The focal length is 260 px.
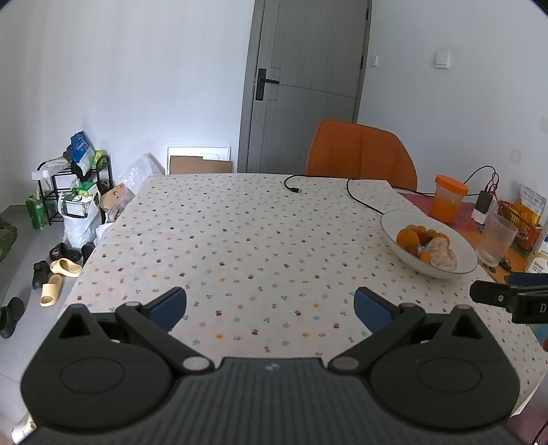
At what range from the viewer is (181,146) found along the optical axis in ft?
5.54

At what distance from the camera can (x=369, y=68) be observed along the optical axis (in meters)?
1.54

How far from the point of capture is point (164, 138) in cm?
163.0

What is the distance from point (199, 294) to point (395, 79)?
1673 mm

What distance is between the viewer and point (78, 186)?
1.36 metres

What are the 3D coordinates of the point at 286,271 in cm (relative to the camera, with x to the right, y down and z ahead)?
(1.8, 5.8, 34.3)

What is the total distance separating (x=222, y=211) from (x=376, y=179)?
698 millimetres

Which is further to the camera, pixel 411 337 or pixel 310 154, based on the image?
pixel 310 154

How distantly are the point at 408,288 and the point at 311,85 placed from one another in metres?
1.71

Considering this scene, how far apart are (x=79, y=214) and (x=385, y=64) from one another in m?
2.27

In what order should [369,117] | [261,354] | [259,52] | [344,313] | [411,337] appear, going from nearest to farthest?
1. [411,337]
2. [261,354]
3. [344,313]
4. [259,52]
5. [369,117]

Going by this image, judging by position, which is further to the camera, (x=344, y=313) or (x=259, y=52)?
(x=259, y=52)

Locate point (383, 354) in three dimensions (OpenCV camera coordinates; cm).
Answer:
(3.2, 3.7, 6.3)

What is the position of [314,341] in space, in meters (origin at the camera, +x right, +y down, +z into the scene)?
(0.043, 0.117, 0.244)

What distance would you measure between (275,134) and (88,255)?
5.056ft

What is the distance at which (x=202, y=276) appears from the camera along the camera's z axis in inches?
12.36

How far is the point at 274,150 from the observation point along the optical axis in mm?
1821

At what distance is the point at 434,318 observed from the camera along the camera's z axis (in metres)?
0.08

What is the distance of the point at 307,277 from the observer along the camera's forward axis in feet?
1.10

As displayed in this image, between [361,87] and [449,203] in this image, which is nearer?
[449,203]

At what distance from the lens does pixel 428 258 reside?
1.201 ft

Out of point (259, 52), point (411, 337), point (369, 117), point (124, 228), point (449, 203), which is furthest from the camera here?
point (369, 117)

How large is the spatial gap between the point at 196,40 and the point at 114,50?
2.004 ft
